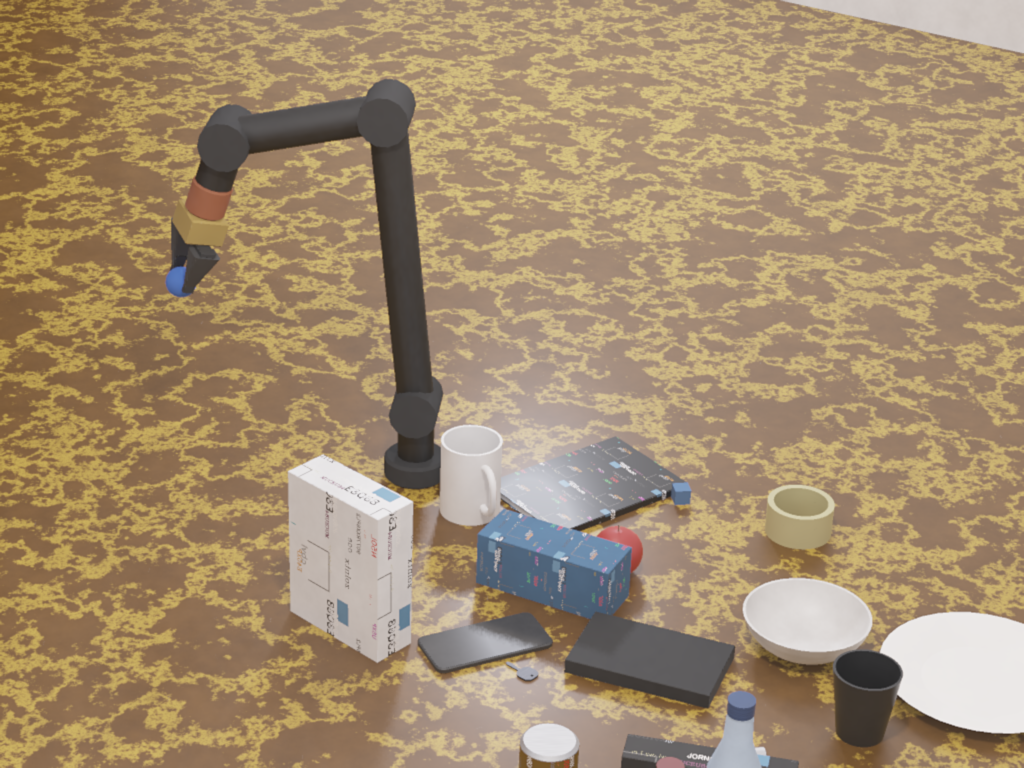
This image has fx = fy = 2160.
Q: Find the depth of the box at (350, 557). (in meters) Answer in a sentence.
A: In this image, the depth of the box at (350, 557) is roughly 2.7 m.
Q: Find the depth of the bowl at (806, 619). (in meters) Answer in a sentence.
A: In this image, the depth of the bowl at (806, 619) is roughly 2.8 m.
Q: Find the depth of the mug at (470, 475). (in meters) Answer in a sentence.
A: In this image, the depth of the mug at (470, 475) is roughly 3.0 m.
